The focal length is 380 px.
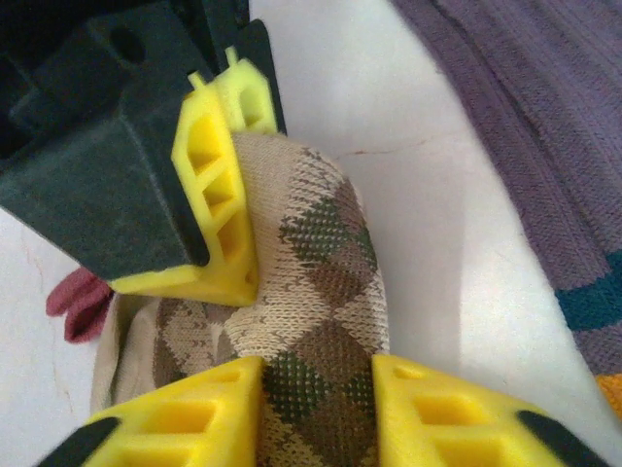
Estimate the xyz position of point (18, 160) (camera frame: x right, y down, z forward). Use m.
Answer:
(-0.059, -0.015, 0.077)

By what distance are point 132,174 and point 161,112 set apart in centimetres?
1.2

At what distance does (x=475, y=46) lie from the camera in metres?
0.119

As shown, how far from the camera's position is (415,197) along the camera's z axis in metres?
0.121

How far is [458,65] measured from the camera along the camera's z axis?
4.82 inches

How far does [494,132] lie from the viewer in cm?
11.0

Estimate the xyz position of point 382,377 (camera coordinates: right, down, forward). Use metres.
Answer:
(0.014, 0.029, 0.078)

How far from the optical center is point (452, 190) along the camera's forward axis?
0.115 metres

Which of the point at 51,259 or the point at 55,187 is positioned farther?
the point at 51,259

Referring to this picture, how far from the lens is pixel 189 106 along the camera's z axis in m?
0.070

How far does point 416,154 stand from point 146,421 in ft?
0.343

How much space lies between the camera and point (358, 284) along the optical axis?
90 mm

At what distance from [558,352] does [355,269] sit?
0.170 feet

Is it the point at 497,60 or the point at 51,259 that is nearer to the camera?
the point at 497,60

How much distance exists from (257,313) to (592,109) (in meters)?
0.097

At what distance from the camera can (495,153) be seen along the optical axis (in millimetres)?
109

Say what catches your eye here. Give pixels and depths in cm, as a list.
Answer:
- purple sock (525, 117): 10.4 cm
- checkered sock (321, 293): 8.9 cm

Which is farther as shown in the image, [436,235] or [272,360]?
[436,235]
